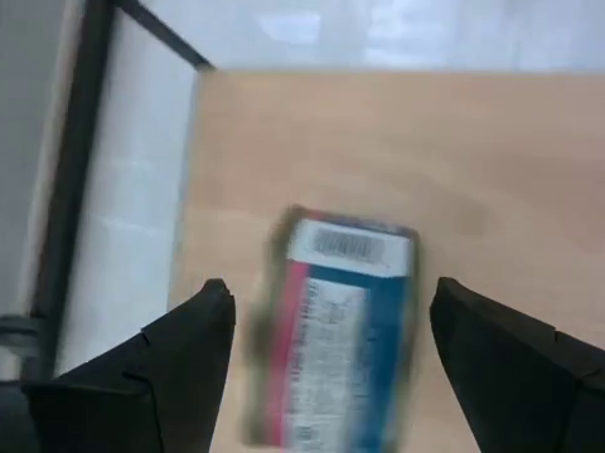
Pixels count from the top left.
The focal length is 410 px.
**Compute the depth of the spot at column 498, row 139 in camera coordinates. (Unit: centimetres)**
roughly 17.9 centimetres

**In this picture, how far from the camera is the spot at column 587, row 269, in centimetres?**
roughly 17.1 centimetres

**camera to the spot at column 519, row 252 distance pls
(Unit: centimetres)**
roughly 17.7 centimetres

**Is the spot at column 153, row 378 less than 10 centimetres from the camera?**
yes

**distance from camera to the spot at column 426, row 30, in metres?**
roughly 0.228 metres

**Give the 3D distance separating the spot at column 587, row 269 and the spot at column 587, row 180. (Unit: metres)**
roughly 0.037 metres

